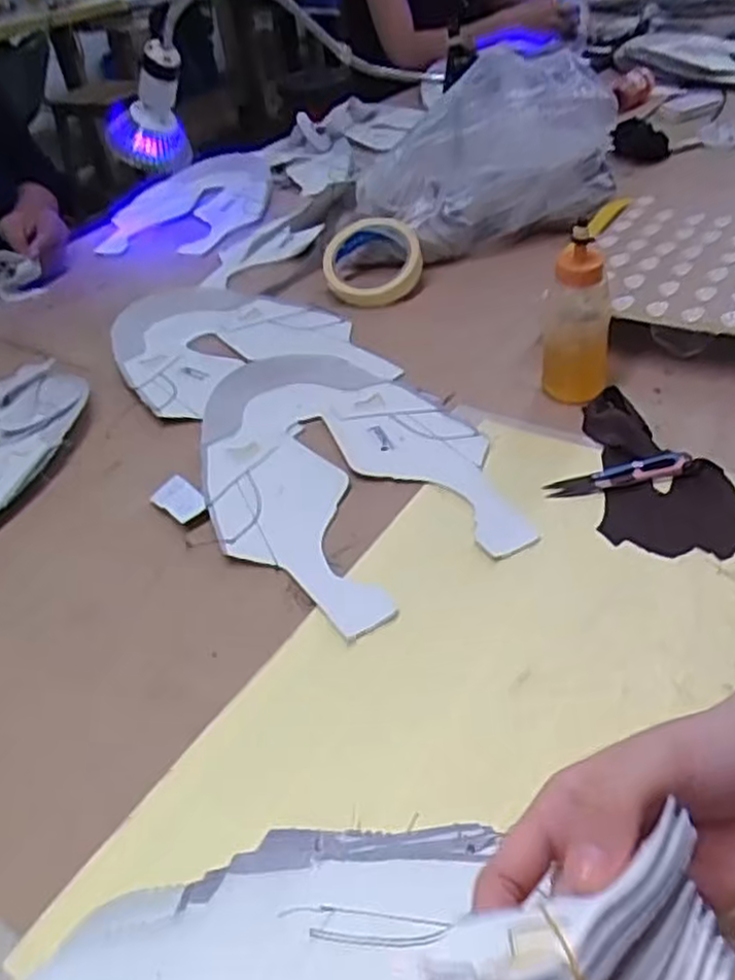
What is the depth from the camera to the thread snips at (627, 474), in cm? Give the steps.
Opposite edges: (546, 491), (693, 459)
Physical size parallel to the image plane ≈ 10.4 cm
Apparent size = √((693 - 546)² + (491 - 459)²) = 150 px
Focal length ≈ 780 px
Depth = focal length · physical size / apparent size = 780 · 10.4 / 150 = 54.1 cm
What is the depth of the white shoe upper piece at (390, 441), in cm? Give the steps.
Opposite edges: (253, 360), (392, 618)
Physical size parallel to the image plane ≈ 21.6 cm
Apparent size = √((392 - 253)² + (618 - 360)²) = 293 px
Depth = focal length · physical size / apparent size = 780 · 21.6 / 293 = 57.5 cm
